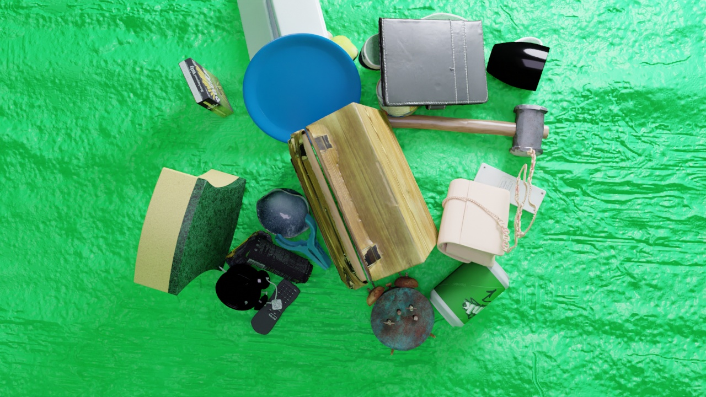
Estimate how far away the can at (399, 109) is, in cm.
98.4
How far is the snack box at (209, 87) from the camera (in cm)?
97.1
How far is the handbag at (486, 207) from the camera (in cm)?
90.0
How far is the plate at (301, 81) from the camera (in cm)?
97.0
